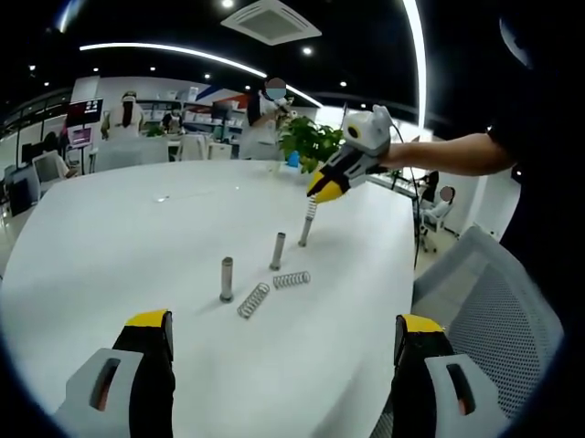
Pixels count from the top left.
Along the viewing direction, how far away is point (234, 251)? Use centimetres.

about 30.2 cm

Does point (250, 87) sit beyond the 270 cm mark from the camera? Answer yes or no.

yes

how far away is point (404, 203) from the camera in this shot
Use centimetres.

about 117.9 cm

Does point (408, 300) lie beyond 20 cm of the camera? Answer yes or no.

yes

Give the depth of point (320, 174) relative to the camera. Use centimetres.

about 32.8 cm

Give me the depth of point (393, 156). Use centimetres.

about 29.3 cm

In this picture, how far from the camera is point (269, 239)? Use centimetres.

about 36.3 cm

